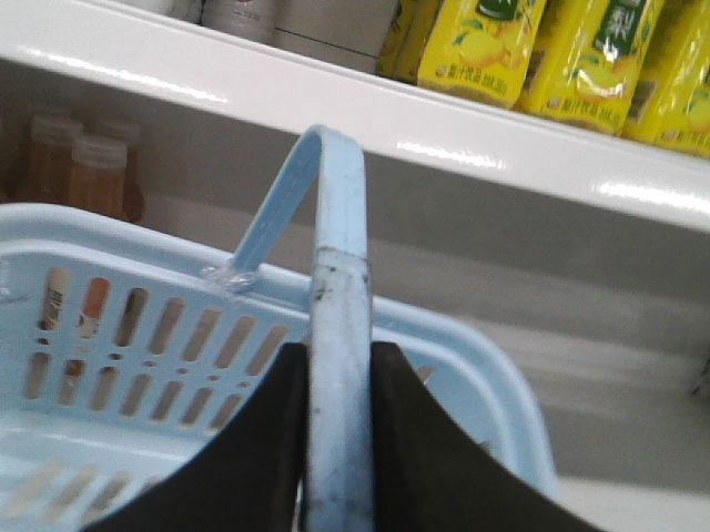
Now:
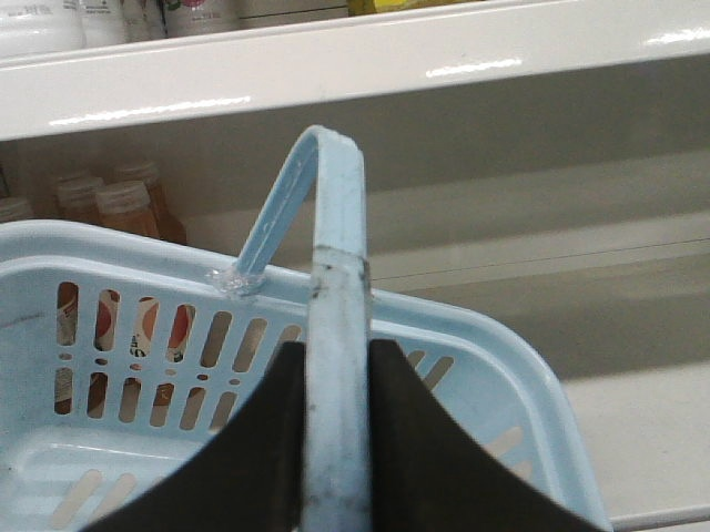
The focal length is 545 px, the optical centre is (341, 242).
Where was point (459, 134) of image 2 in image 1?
[431, 204]
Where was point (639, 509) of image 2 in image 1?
out of view
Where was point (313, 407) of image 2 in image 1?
moved
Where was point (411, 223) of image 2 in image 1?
hidden
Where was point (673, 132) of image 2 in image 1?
[609, 267]
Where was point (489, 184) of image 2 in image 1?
[441, 257]
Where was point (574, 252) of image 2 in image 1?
hidden
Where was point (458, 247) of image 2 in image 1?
hidden
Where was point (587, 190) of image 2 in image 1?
[522, 291]
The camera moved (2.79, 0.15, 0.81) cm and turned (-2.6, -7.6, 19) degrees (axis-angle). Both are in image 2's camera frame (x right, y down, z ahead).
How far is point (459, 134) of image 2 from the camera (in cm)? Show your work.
Same point in image 1: (431, 204)
Lens distortion: small
With the camera's turn undone = (431, 204) rotated by (2.6, 7.6, -19) degrees = (484, 138)
Shift in x = 484 − 459 = 25 px
Pixels from centre = 484 − 341 = 143 px
Depth = (focal length × move right − pixels from centre × move ahead) ÷ shift = (545 × 2.79 − 143 × 0.81) ÷ 25 = (1520.55 − 115.83) ÷ 25 = 1404.72 ÷ 25 = 56.2 cm
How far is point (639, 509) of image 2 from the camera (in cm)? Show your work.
Same point in image 1: out of view, so can't triangulate
Estimated depth ≈ 33.6 cm
